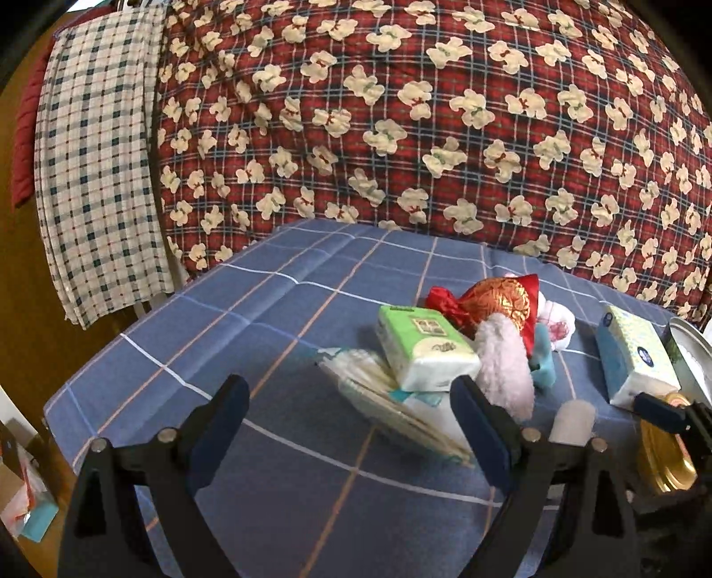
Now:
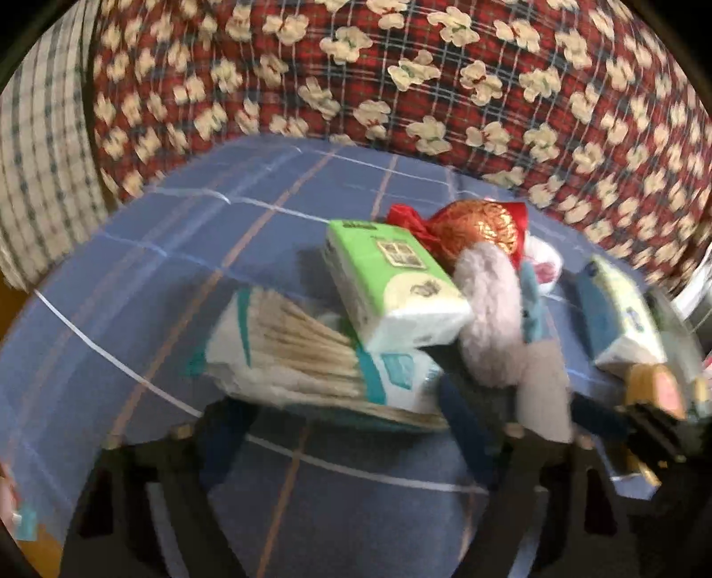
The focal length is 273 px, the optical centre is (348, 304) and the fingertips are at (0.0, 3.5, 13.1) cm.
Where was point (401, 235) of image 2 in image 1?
[432, 314]
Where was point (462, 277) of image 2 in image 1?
[478, 342]
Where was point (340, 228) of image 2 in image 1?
[388, 310]
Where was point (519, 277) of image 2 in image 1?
[531, 336]
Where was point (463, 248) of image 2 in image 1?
[482, 320]
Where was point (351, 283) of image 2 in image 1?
[393, 345]
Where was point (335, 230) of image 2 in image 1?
[385, 312]
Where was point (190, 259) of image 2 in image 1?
[268, 327]
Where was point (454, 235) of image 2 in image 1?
[478, 309]
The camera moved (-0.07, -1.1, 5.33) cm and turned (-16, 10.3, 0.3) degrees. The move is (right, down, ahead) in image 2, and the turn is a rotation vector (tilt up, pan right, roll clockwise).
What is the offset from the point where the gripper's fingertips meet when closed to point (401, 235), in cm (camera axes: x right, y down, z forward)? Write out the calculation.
Same point in image 1: (432, 314)
Lens distortion: too large to triangulate
Depth ≈ 13.7 cm
Right of the camera ≈ 2.8 cm
Down from the camera ≈ -3.6 cm
From the fingertips = (right, down, depth) − fingertips = (2.8, -3.6, 13.7) − (0.0, 3.5, 13.1) = (2.8, -7.1, 0.6) cm
Would closing now pinch that exact spot? no
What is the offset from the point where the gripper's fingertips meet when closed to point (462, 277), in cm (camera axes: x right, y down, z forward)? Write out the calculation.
Same point in image 1: (478, 342)
Lens distortion: too large to triangulate
Depth ≈ 12.8 cm
Right of the camera ≈ 5.7 cm
Down from the camera ≈ -1.3 cm
From the fingertips = (right, down, depth) − fingertips = (5.7, -1.3, 12.8) − (0.0, 3.5, 13.1) = (5.7, -4.8, -0.3) cm
Would closing now pinch that exact spot? no
